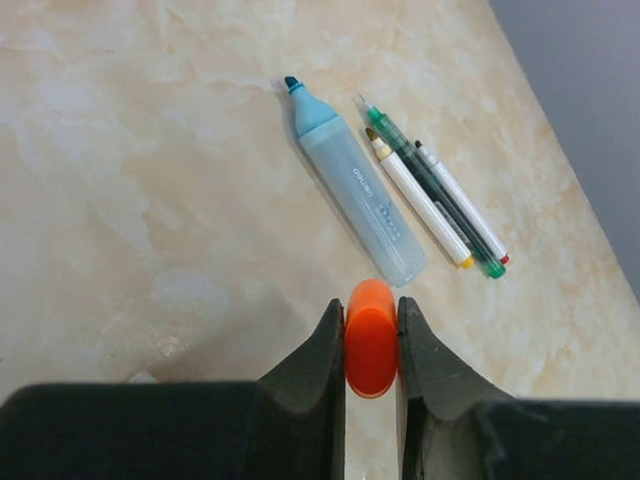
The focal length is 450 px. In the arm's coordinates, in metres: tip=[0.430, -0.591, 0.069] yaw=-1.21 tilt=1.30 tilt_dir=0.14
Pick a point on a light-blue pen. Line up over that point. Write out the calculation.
Light-blue pen: pixel (330, 145)
Spot straight below the gripper: (311, 326)
Offset right in the image ≈ -0.005 m, after correcting for the viewing angle (in raw pixels, the point is right of the landing spot)
Offset up in the image ≈ 0.074 m
Image right, in the arm's axes = (cos(yaw), sin(yaw)) = (cos(-1.21), sin(-1.21)) = (0.353, -0.936)
Image up, in the arm's axes = (-sin(yaw), cos(yaw)) = (0.936, 0.353)
Move = offset right × image right + offset up × image up = -0.005 × (0.353, -0.936) + 0.074 × (0.936, 0.353) = (0.067, 0.031) m
Target = tip + move = (0.430, -0.591) + (0.067, 0.031) = (0.497, -0.560) m
Length of the move = √(0.067² + 0.031²) = 0.074 m
Lined up to begin with (within 0.02 m)? 0.074 ≥ 0.02, so no
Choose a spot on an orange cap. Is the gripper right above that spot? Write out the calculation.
Orange cap: pixel (369, 325)
Spot straight below the gripper: (311, 326)
Offset right in the image ≈ -0.019 m, after correcting for the viewing angle (in raw pixels, the point is right of the landing spot)
Offset up in the image ≈ -0.011 m
Image right, in the arm's axes = (cos(yaw), sin(yaw)) = (cos(-1.21), sin(-1.21)) = (0.353, -0.936)
Image up, in the arm's axes = (-sin(yaw), cos(yaw)) = (0.936, 0.353)
Move = offset right × image right + offset up × image up = -0.019 × (0.353, -0.936) + (-0.011) × (0.936, 0.353) = (-0.017, 0.014) m
Target = tip + move = (0.430, -0.591) + (-0.017, 0.014) = (0.413, -0.577) m
Length of the move = √((-0.017)² + 0.014²) = 0.022 m
Lined up (within 0.02 m)? 0.022 ≥ 0.02, so no
